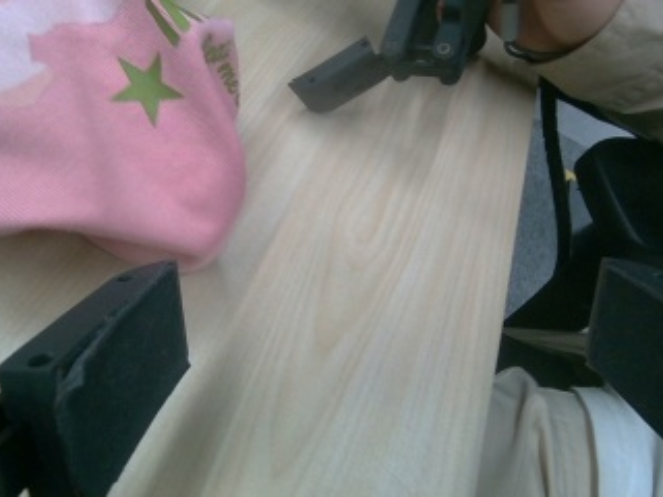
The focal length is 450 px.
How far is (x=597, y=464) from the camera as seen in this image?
23.3cm

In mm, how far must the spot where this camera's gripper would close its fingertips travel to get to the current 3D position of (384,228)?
88

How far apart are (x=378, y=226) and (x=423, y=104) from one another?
0.092 meters

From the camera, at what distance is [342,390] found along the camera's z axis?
15.9 cm

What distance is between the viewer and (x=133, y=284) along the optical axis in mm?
80

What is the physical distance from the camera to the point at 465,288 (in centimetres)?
19.9

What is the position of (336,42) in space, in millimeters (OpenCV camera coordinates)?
(3, -115, 250)

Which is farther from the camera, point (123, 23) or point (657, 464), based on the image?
point (657, 464)

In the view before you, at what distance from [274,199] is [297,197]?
1.0 cm

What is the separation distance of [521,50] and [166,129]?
0.725 ft

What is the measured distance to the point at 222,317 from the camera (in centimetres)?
15.7

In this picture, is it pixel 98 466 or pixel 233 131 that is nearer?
pixel 98 466

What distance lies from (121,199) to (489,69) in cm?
26.1

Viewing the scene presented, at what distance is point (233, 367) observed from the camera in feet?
0.494

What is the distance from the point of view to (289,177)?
0.195 metres

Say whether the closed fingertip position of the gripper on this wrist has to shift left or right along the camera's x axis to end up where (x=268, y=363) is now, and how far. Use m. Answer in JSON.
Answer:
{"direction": "left", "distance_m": 0.034}

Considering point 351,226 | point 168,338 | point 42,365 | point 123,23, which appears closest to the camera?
point 42,365

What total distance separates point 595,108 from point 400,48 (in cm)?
17.4

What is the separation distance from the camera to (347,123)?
0.222 meters

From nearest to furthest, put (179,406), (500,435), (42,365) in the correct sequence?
(42,365) → (179,406) → (500,435)

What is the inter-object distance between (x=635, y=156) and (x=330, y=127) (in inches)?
7.49

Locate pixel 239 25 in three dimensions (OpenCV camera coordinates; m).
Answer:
(-0.047, -0.113, 0.229)

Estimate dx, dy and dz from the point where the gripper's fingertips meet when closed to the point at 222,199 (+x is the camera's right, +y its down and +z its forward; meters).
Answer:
(-0.042, -0.021, 0.010)

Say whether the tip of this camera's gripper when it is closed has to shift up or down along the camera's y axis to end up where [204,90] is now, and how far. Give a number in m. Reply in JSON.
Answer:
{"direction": "up", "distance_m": 0.048}

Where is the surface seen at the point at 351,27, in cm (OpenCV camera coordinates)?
(1.2, -12.8, 26.0)

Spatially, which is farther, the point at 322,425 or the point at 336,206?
the point at 336,206

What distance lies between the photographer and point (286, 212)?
186mm
